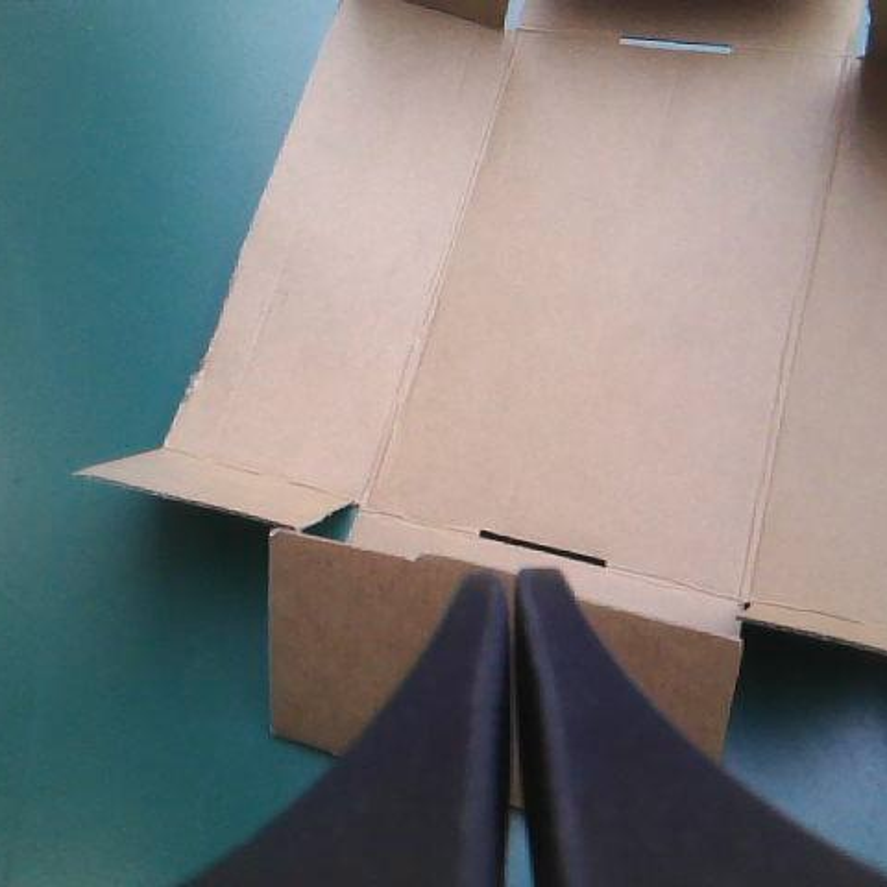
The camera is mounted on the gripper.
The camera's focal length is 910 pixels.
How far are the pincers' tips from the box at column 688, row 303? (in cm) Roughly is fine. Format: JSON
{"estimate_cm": 31}
